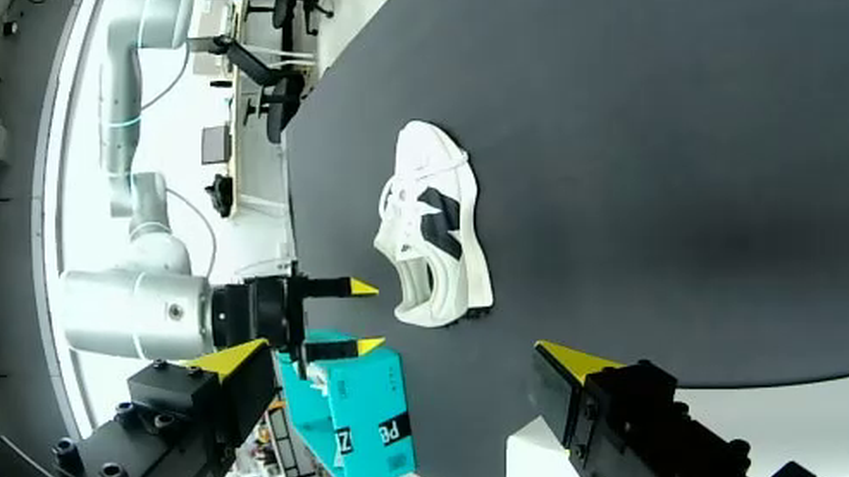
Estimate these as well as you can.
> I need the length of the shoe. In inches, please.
approximately 11.0in
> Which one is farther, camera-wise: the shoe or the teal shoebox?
the teal shoebox
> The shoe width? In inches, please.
approximately 4.9in
